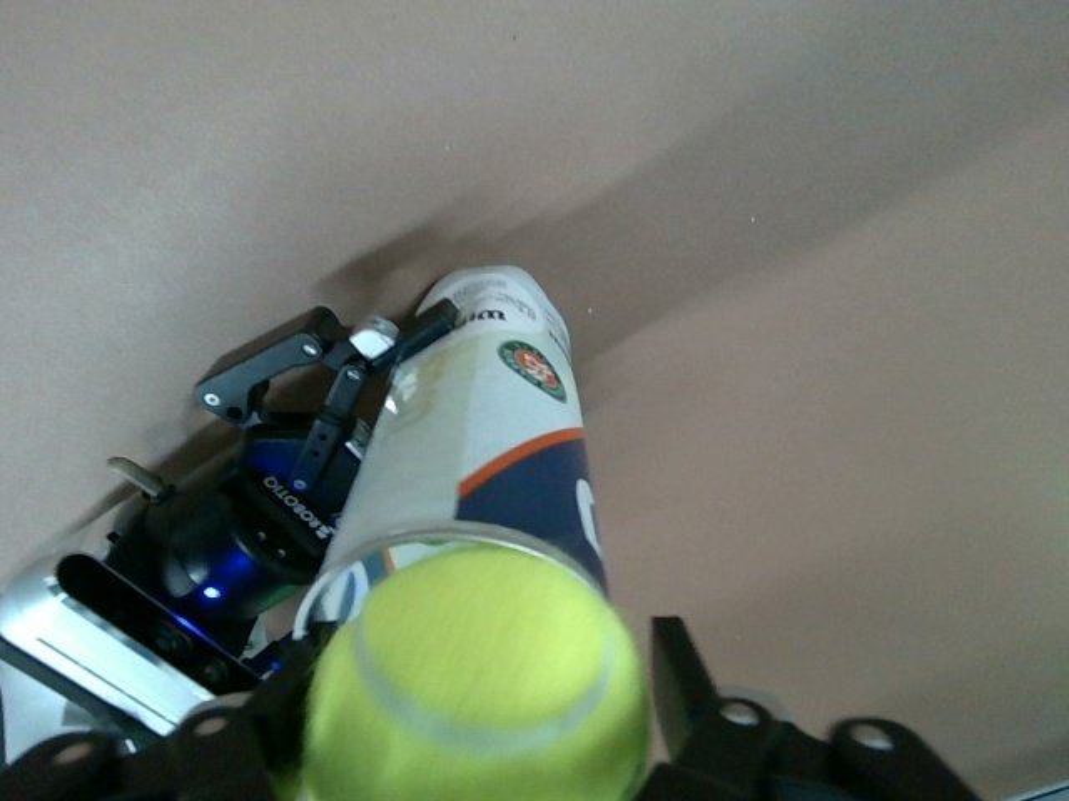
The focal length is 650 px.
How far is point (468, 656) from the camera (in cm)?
11.6
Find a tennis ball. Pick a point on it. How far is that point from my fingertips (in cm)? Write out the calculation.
Where the fingertips would meet: at (495, 638), depth ≈ 16.4 cm
Tennis ball: at (485, 680), depth ≈ 11.3 cm
Forward = object depth - fingertip depth = 11.3 - 16.4 = -5.1 cm
Right of the fingertips ≈ 0.1 cm
Down from the fingertips ≈ -1.1 cm
Total distance = √(forward² + right² + down²) = √((-5.1)² + 0.1² + (-1.1)²) = 5.2 cm
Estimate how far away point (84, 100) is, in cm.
26.4
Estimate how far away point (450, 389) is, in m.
0.196
